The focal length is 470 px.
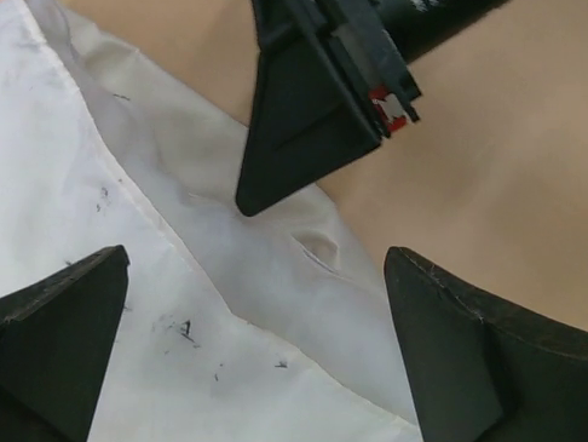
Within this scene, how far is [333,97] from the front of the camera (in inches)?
7.55

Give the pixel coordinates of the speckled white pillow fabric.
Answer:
[29,222]

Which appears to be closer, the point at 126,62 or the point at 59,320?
the point at 59,320

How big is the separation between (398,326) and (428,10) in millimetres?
119

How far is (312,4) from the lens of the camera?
175 mm

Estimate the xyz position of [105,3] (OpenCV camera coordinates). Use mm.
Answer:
(-147, -170, 351)

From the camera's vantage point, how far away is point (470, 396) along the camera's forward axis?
93 millimetres

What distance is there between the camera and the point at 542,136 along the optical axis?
0.370m

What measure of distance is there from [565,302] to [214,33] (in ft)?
1.128

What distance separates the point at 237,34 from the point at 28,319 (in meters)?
0.313

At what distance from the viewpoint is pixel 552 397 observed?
2.57 inches

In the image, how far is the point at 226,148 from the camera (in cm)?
35.2

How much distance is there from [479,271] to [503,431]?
12.30 inches

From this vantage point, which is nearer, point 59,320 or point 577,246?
point 59,320

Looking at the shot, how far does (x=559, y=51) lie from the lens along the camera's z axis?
0.369 meters

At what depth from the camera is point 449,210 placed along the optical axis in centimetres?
36.9

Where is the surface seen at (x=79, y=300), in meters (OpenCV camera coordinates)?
(-0.053, 0.019, 0.113)

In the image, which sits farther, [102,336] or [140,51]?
[140,51]
